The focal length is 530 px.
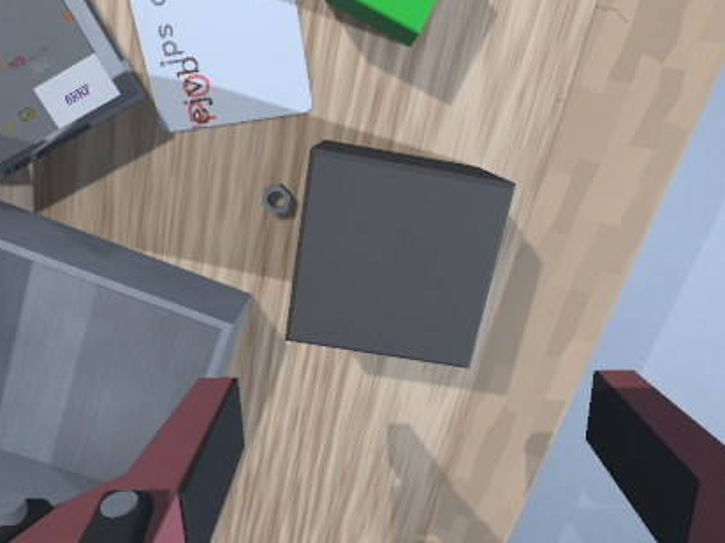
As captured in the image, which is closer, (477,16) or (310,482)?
(477,16)

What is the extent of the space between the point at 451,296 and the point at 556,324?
0.08 m

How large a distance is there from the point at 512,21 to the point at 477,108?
0.096 ft

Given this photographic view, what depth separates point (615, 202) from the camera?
0.656 feet

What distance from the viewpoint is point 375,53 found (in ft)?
0.61

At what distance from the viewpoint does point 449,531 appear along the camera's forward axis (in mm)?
242

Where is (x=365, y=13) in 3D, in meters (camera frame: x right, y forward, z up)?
(0.001, 0.164, 0.078)

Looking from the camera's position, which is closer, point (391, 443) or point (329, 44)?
point (329, 44)

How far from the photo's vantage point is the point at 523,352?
0.712ft

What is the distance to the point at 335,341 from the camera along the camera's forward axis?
0.506ft

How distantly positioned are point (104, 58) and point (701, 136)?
47.52 inches

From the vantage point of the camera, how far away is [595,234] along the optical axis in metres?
0.20

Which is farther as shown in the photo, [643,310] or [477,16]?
[643,310]

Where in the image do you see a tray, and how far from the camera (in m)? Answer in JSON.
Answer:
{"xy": [51, 354], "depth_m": 0.213}

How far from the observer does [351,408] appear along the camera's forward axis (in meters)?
0.22

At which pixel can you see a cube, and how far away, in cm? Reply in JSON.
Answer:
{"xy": [395, 253], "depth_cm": 14.7}

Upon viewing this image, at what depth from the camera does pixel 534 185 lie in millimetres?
196

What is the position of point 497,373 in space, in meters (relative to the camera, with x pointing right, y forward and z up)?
(0.056, 0.220, -0.042)

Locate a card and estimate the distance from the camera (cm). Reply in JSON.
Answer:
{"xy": [219, 36], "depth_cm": 18.3}

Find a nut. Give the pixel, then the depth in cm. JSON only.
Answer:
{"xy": [270, 204], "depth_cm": 19.5}

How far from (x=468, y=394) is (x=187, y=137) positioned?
14.8 cm
